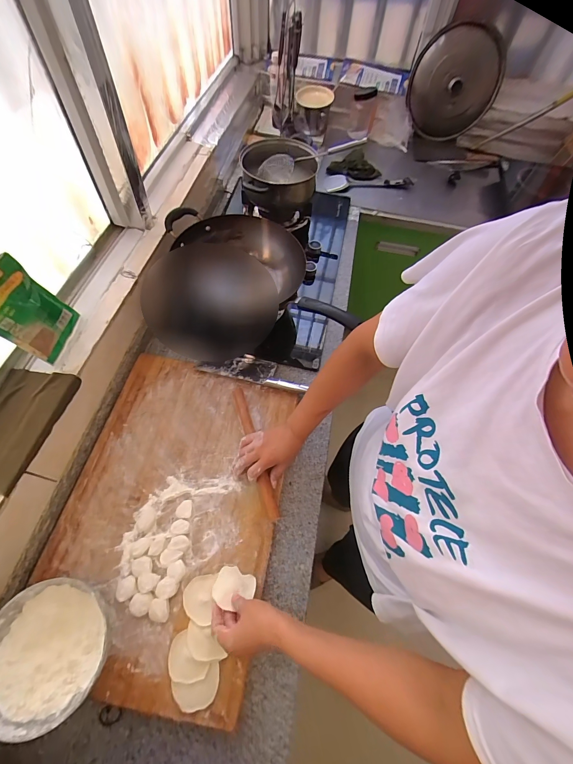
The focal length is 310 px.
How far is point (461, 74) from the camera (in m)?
1.149
